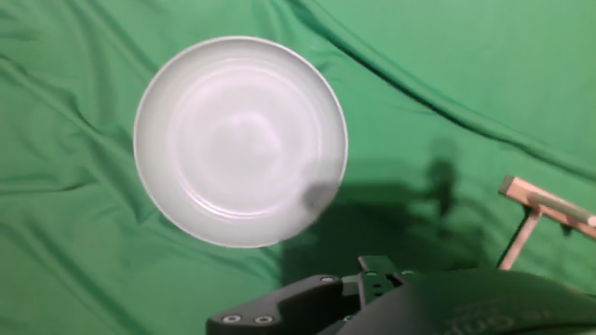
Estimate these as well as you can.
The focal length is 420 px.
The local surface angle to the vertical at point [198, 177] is 84°.
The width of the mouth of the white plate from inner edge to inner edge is 18.8 centimeters.
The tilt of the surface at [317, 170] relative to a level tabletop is 17°.
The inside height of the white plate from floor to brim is 1.9 centimeters.
